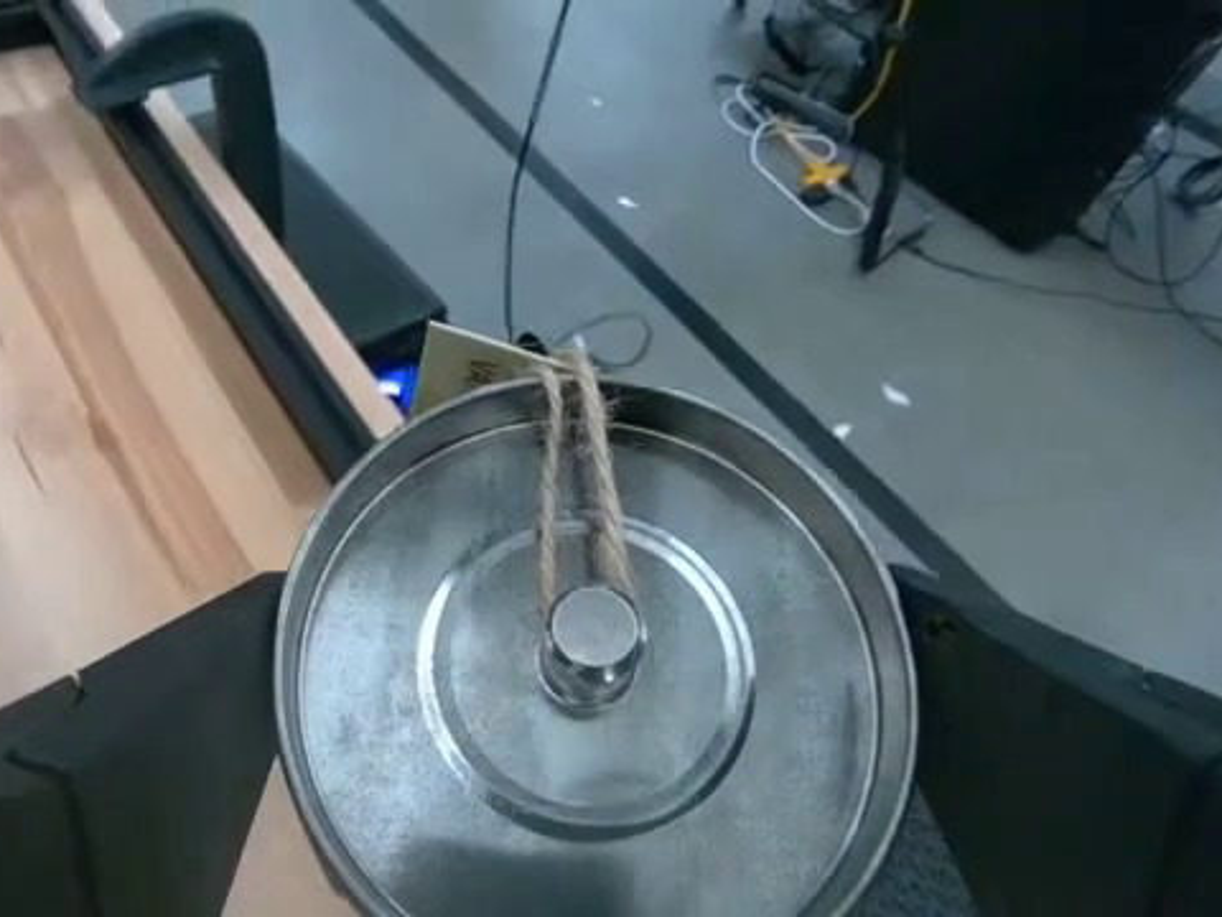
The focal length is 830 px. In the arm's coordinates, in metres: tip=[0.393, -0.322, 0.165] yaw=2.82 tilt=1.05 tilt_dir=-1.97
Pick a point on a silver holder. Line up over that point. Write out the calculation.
Silver holder: at (594, 694)
Spot straight below the gripper: (585, 605)
Error right in the picture ≈ 0.000 m
Error up in the picture ≈ -0.014 m
Picture right, in the arm's axes = (cos(yaw), sin(yaw)) = (cos(2.82), sin(2.82)) = (-0.949, 0.316)
Picture up, in the arm's axes = (-sin(yaw), cos(yaw)) = (-0.316, -0.949)
Move = error right * picture right + error up * picture up = 0.000 * (-0.949, 0.316) + (-0.014) * (-0.316, -0.949) = (0.004, 0.013) m
Target = tip + move = (0.393, -0.322) + (0.004, 0.013) = (0.397, -0.309) m
Length of the move = sqrt(0.004^2 + 0.013^2) = 0.014 m
Lined up before moving (within 0.02 m)? 0.014 < 0.02, so yes
